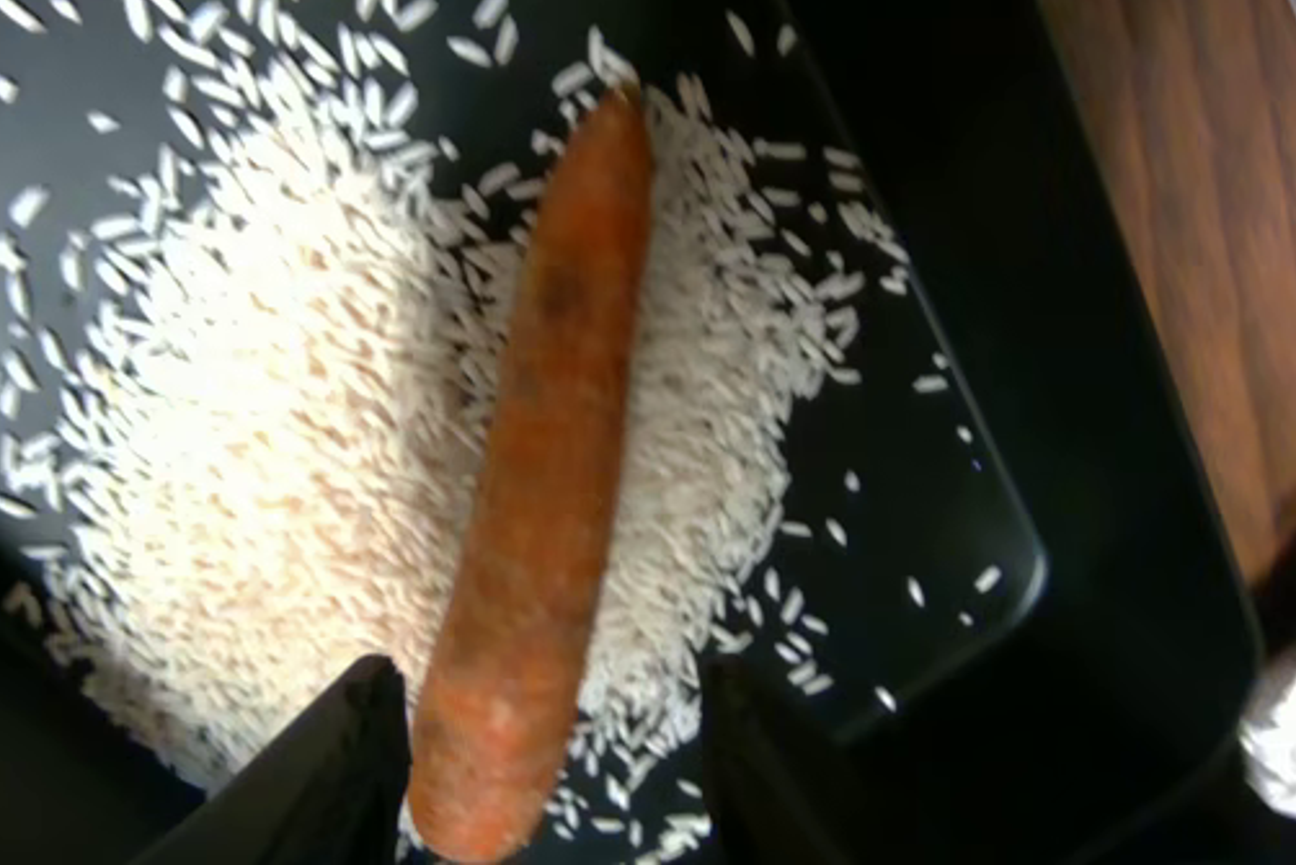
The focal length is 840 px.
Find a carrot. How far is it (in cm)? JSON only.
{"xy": [512, 649], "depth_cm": 13.2}
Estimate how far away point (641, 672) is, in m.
0.169
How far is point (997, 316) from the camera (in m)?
0.144
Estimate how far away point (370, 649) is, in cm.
15.3
